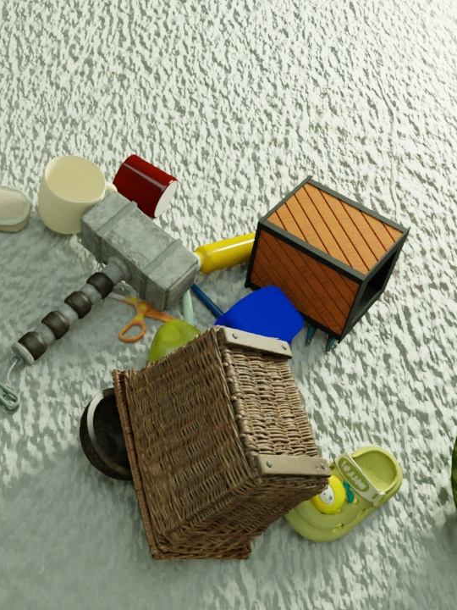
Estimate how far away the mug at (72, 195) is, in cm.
119.5
